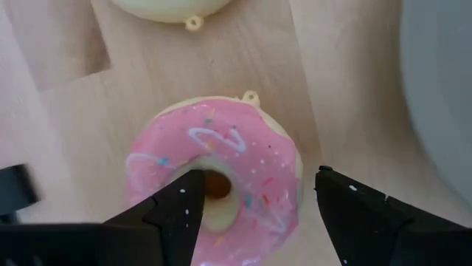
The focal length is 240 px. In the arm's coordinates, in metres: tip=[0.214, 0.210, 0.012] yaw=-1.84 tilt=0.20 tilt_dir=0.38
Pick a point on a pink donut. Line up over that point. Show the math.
Pink donut: at (214, 188)
Where the gripper would land: (260, 174)
Offset right in the picture ≈ -0.021 m
Offset up in the picture ≈ -0.005 m
Picture right, in the arm's axes = (cos(yaw), sin(yaw)) = (cos(-1.84), sin(-1.84)) = (-0.266, -0.964)
Picture up, in the arm's axes = (-sin(yaw), cos(yaw)) = (0.964, -0.266)
Move = offset right × picture right + offset up × picture up = -0.021 × (-0.266, -0.964) + (-0.005) × (0.964, -0.266) = (0.001, 0.022) m
Target = tip + move = (0.214, 0.210) + (0.001, 0.022) = (0.215, 0.232) m
Distance to move = √(0.001² + 0.022²) = 0.022 m
Lined up already (within 0.02 m)? 0.022 ≥ 0.02, so no
